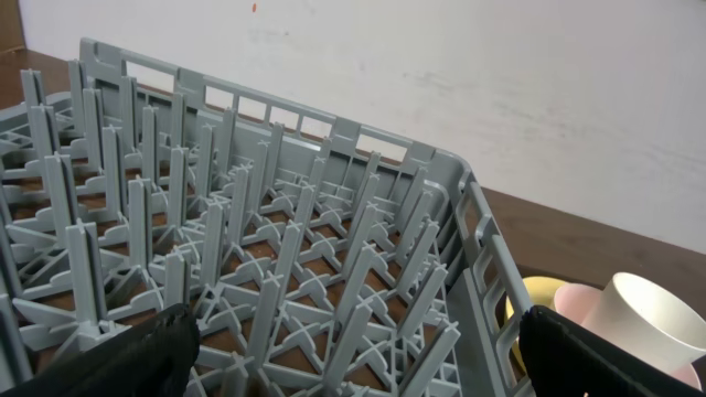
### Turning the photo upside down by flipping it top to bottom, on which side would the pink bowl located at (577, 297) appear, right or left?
right

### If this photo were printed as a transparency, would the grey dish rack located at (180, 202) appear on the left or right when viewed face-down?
right

